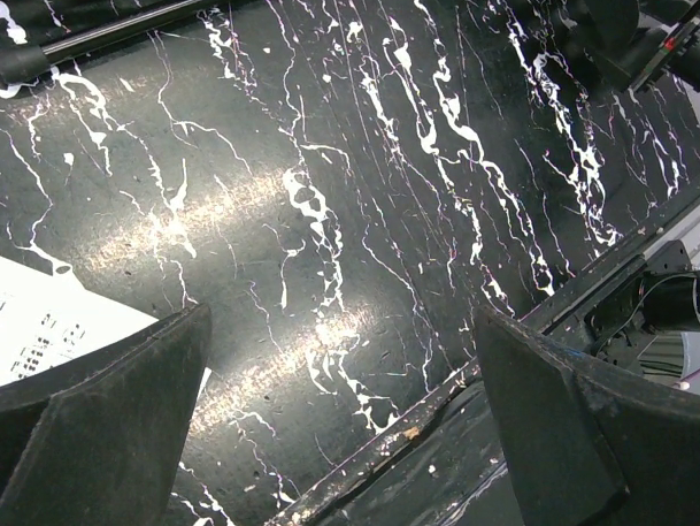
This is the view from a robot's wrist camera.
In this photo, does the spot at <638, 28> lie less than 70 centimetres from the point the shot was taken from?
yes
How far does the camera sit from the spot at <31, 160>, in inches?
about 10.0 inches
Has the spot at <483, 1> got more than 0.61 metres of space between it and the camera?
no
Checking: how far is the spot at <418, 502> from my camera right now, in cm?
about 34.3 centimetres
